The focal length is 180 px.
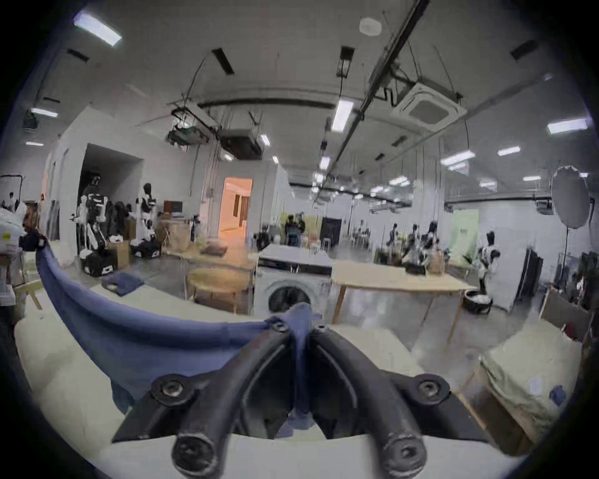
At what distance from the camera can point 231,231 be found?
6.42 meters

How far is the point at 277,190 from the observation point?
6.54 meters

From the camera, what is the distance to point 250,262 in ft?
4.96

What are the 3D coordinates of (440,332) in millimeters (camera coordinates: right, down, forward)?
(1904, 1261, 1678)

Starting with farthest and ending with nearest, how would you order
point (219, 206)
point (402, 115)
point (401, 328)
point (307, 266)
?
point (219, 206)
point (402, 115)
point (401, 328)
point (307, 266)

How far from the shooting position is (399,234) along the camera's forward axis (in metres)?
5.95

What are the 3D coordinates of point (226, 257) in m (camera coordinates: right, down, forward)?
(-0.673, 0.166, 1.541)

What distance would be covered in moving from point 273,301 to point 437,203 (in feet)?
21.41

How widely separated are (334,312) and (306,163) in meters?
7.59

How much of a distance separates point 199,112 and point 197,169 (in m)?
2.63

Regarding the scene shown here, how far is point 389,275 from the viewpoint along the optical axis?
5.386ft

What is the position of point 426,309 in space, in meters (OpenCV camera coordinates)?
(2.198, 1.211, 2.414)

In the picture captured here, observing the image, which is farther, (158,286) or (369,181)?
(369,181)

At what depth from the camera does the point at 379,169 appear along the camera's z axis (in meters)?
7.68

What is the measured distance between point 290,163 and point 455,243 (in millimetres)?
7112

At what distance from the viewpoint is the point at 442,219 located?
197.13 inches

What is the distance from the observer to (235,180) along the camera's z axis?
19.764ft

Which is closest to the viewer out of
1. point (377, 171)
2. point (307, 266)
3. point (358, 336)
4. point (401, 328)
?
point (358, 336)

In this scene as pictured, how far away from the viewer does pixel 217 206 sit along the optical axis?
6.04 metres

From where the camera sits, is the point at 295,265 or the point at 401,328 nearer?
the point at 295,265

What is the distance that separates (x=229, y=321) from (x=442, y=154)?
7.89 metres

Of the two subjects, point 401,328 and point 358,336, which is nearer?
point 358,336

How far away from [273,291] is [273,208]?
5.33 meters
